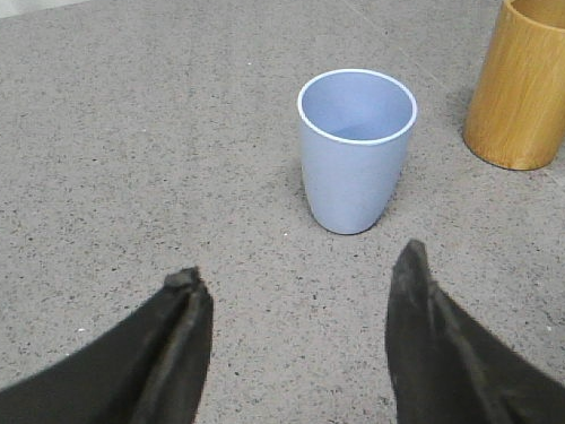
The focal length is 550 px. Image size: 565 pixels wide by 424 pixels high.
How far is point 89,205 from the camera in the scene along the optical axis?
444 mm

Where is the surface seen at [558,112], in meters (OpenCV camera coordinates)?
(0.214, -0.077, 0.419)

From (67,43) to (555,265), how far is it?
1.709 feet

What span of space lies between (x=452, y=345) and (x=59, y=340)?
1.082ft

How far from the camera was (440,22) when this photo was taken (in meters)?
0.63

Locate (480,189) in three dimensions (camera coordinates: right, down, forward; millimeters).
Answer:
(164, -19, 451)

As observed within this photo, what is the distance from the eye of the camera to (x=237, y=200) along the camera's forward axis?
0.45 meters

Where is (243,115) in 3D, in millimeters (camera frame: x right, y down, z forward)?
(-37, -90, 518)

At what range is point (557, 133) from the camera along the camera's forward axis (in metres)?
0.44

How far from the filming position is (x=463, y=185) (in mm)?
454

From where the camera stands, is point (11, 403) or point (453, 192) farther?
point (453, 192)

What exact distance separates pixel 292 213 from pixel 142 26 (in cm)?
32.6

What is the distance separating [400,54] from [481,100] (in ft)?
0.54

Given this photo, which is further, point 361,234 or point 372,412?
point 361,234

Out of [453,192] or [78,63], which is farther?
[78,63]

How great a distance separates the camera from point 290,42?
0.60 meters

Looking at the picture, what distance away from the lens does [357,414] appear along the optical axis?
331 millimetres

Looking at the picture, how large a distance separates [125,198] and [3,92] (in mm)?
200

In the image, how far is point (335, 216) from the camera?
39.9 cm

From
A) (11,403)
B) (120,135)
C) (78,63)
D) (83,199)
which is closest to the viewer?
(11,403)

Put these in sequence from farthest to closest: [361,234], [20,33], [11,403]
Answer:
[20,33] > [361,234] > [11,403]

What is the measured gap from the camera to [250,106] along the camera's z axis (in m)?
0.53

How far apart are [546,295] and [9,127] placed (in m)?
0.46
